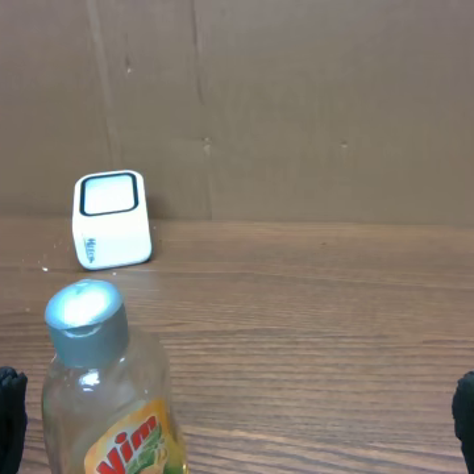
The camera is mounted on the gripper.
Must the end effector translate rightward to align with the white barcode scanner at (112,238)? no
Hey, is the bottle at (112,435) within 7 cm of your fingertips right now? no
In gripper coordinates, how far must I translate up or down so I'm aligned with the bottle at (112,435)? down 7.9 cm
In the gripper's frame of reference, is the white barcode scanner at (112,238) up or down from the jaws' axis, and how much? down 14.5 cm
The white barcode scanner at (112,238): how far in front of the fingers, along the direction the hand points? approx. 39.1 cm
